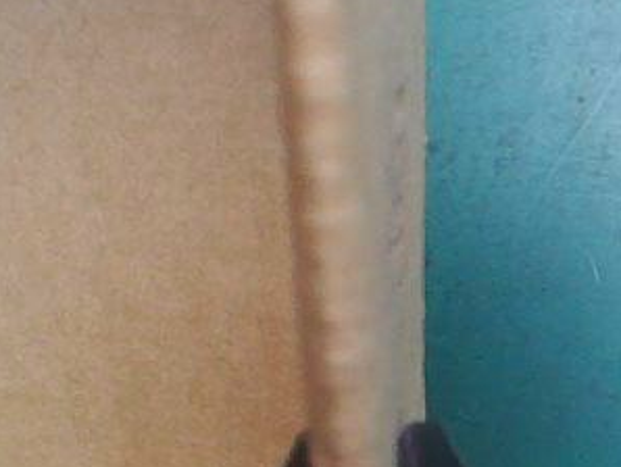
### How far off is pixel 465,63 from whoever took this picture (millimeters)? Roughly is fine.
Approximately 351 mm.

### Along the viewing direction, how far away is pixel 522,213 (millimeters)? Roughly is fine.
It's about 337 mm away.

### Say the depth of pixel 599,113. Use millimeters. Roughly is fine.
Roughly 332 mm.

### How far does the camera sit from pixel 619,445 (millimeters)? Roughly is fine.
It's 315 mm away.

